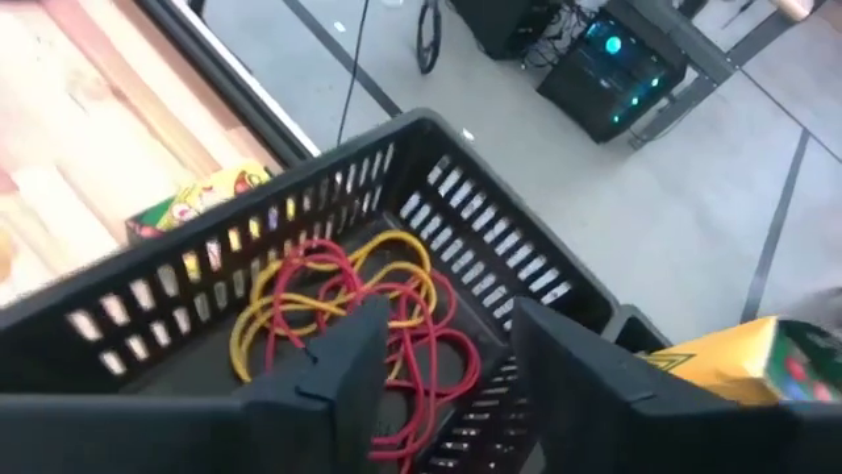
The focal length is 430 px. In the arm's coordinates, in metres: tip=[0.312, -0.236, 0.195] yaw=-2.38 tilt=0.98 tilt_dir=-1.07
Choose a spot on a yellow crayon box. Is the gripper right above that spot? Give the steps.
Yellow crayon box: at (757, 356)
Where the gripper would land: (314, 430)
Error right in the picture: about 0.076 m
Error up in the picture: about -0.009 m, ignoring height (the point only appears above the landing spot because of the viewpoint)
Picture right, in the arm's axes = (cos(yaw), sin(yaw)) = (cos(-2.38), sin(-2.38)) = (-0.724, -0.690)
Picture up, in the arm's axes = (-sin(yaw), cos(yaw)) = (0.690, -0.724)
Move = error right * picture right + error up * picture up = 0.076 * (-0.724, -0.690) + (-0.009) * (0.690, -0.724) = (-0.061, -0.046) m
Target = tip + move = (0.312, -0.236) + (-0.061, -0.046) = (0.251, -0.282) m
Distance to move = sqrt((-0.061)^2 + (-0.046)^2) = 0.076 m
Lined up (within 0.02 m)? 0.076 >= 0.02, so no
